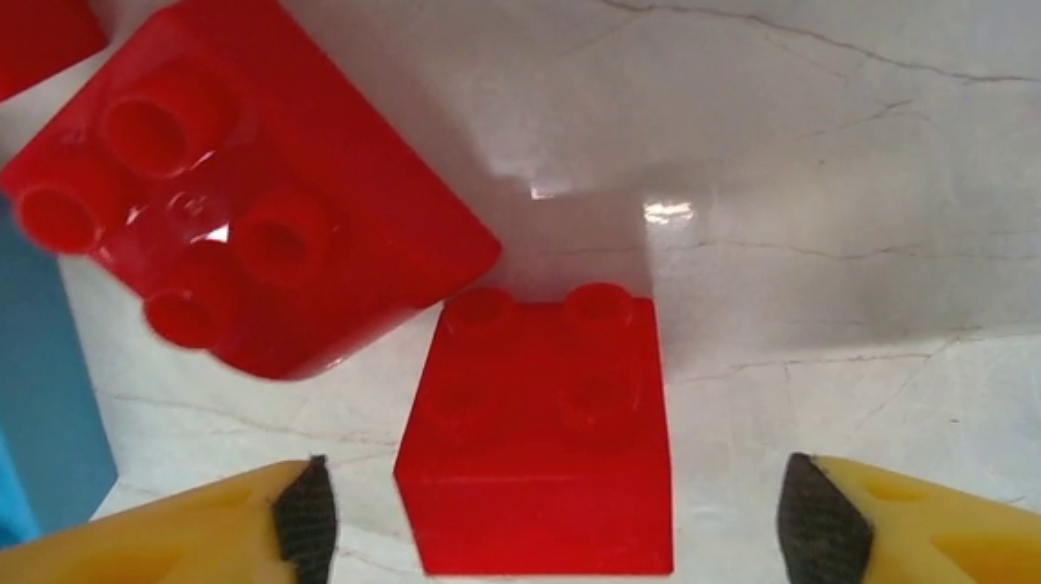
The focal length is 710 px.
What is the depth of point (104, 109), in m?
0.071
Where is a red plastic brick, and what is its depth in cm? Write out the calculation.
Location: (220, 169)
Endpoints: (105, 67), (360, 344)
Apparent size = √((360 - 105)² + (344 - 67)²) = 377 px
Actual size ≈ 4.2 cm
Distance from the camera = focal length · actual size / apparent size = 710 · 4.2 / 377 = 7.9 cm
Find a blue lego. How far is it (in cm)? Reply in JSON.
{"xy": [42, 461], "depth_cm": 10.9}
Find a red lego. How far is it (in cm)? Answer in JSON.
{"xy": [35, 26], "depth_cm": 7.8}
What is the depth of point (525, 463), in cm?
7.9
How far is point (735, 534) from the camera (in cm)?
13.0
